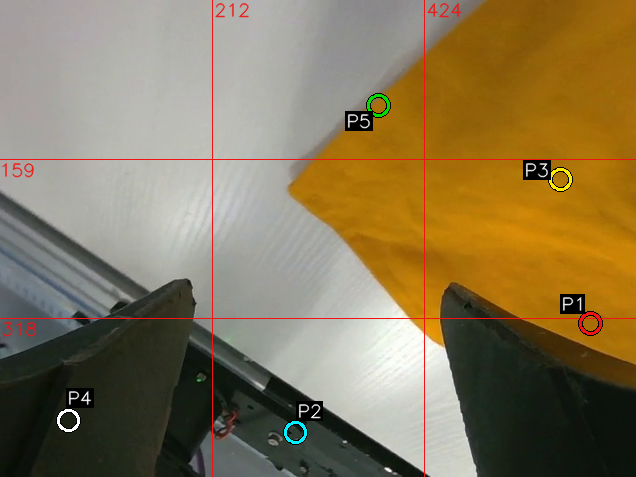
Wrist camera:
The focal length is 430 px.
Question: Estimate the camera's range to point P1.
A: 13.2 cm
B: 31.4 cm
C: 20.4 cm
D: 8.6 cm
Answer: C: 20.4 cm

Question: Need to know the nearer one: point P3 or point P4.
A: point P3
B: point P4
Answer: B: point P4

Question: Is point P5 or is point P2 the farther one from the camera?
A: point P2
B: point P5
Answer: A: point P2

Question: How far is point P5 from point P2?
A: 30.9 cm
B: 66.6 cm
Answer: A: 30.9 cm

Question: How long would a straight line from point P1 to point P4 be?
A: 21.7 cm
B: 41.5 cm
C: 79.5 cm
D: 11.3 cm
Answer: A: 21.7 cm

